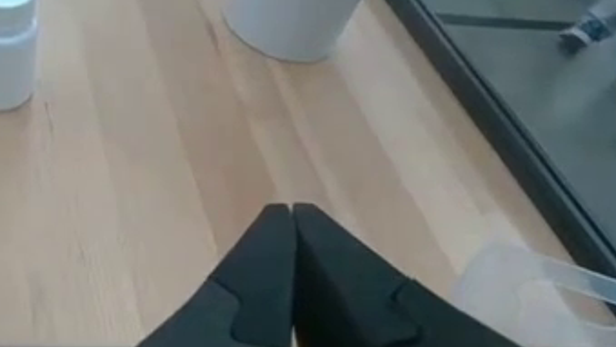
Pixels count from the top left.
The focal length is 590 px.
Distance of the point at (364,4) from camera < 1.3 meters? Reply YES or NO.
YES
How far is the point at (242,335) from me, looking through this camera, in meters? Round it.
About 0.06 meters
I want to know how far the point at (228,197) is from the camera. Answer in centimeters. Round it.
About 33 centimeters
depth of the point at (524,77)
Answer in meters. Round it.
About 2.51 meters
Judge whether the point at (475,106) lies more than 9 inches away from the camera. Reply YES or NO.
YES
